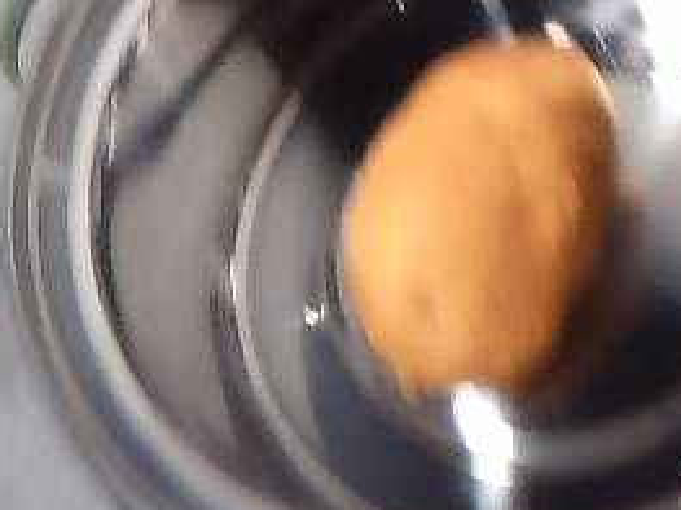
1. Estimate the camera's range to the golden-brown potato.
By my estimate, the golden-brown potato is 10.9 in from the camera.
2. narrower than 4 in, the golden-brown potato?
Yes.
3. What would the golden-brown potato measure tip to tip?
At full length, the golden-brown potato measures close to 3.7 in.
